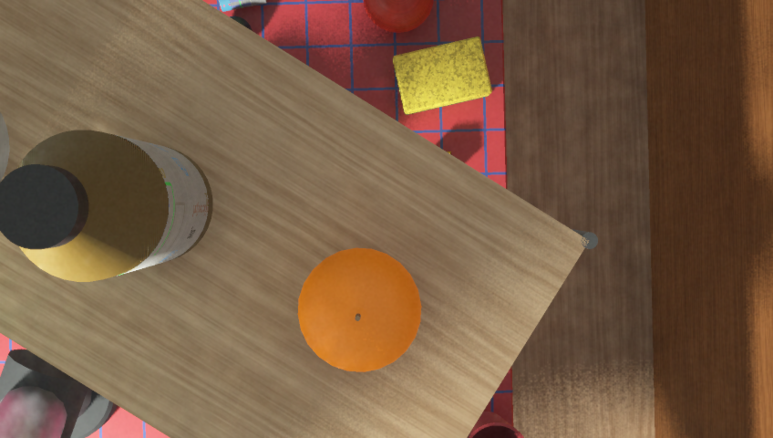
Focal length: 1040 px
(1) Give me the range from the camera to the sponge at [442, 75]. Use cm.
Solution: 111.7 cm
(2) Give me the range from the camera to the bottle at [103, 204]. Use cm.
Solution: 39.1 cm
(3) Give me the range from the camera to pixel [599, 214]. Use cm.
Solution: 194.6 cm
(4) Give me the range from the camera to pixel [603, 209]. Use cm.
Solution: 194.6 cm
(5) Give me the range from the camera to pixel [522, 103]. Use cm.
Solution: 194.2 cm
